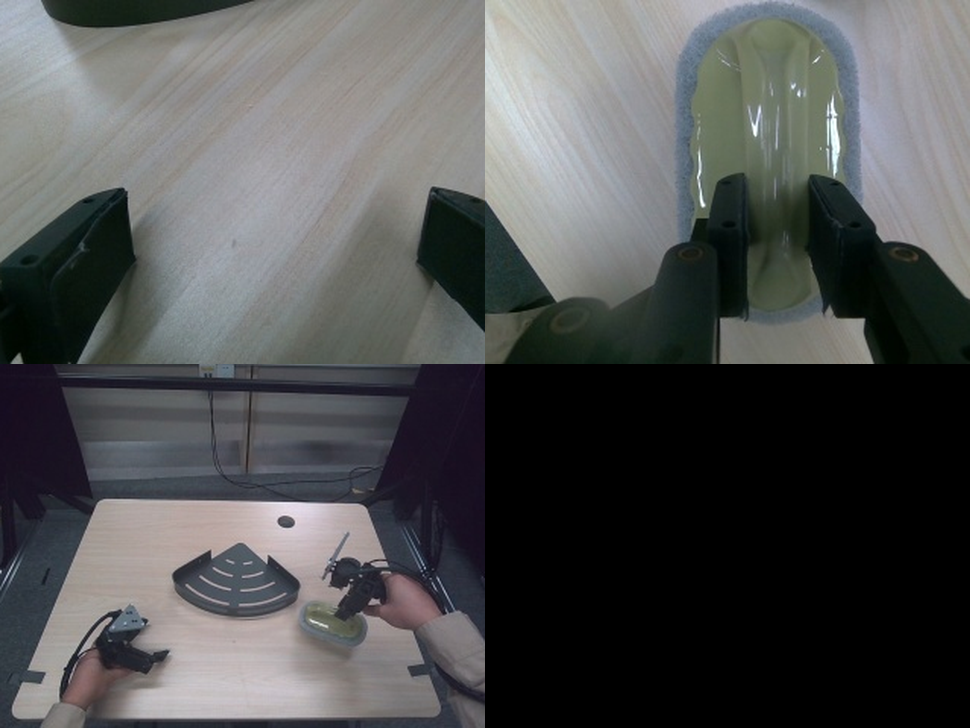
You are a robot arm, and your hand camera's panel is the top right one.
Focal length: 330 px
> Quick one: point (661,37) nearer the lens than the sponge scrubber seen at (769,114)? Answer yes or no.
No
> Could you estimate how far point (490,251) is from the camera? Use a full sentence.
Relative to the camera, point (490,251) sits at a depth of 28.4 centimetres.
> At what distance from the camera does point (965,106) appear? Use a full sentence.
From where the picture was taken, point (965,106) is about 18.6 centimetres away.
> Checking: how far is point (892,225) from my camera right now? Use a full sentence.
The distance between the camera and point (892,225) comes out to 20.5 centimetres.
